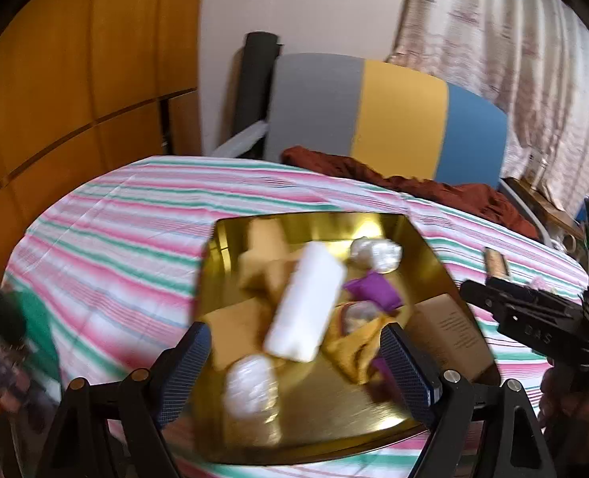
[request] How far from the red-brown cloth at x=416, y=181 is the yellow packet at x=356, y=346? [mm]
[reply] 478 mm
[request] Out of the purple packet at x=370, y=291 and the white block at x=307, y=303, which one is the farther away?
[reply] the purple packet
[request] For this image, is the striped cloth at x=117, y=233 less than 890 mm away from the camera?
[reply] yes
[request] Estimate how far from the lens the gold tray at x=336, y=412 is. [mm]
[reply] 177 mm
